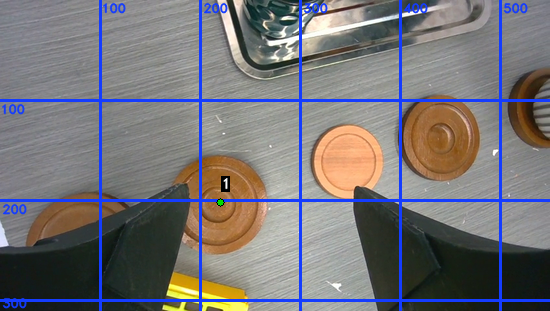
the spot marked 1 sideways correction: 0.058 metres to the left
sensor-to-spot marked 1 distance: 0.315 metres
